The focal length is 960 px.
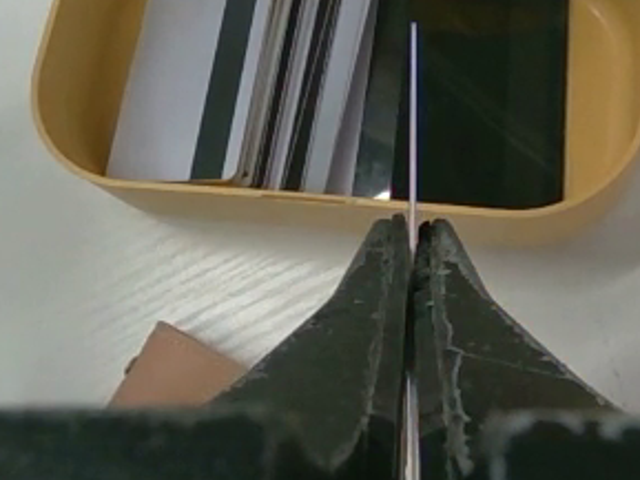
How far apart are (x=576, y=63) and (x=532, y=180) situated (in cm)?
4.4

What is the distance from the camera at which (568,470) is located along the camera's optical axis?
3.3cm

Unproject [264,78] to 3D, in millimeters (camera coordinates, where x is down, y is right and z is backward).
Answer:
(-51, -17, -300)

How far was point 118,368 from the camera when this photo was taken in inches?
12.67

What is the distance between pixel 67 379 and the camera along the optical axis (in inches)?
12.81

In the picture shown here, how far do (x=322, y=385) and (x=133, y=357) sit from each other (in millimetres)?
244

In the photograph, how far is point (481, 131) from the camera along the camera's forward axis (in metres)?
0.301

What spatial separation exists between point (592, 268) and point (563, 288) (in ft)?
0.036

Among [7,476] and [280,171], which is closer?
[7,476]

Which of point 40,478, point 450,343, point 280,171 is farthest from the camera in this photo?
point 280,171

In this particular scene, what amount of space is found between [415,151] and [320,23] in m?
0.053

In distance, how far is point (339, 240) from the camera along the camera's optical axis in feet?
1.032

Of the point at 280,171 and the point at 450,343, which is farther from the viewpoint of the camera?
the point at 280,171

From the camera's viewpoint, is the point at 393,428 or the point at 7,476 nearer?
the point at 7,476

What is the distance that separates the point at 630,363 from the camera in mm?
282

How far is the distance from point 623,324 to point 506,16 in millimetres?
107

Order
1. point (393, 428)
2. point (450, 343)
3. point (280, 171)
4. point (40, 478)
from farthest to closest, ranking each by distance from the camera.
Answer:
1. point (280, 171)
2. point (450, 343)
3. point (393, 428)
4. point (40, 478)

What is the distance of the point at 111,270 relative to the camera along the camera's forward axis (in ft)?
1.087

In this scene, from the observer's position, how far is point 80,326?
0.329 m

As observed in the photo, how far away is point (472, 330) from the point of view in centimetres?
9.7

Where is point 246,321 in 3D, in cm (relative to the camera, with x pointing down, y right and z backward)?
(2.5, -2.2, -31.5)

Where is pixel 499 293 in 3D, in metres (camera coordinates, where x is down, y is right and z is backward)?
(0.016, 0.056, -0.297)

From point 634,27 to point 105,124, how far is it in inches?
7.00
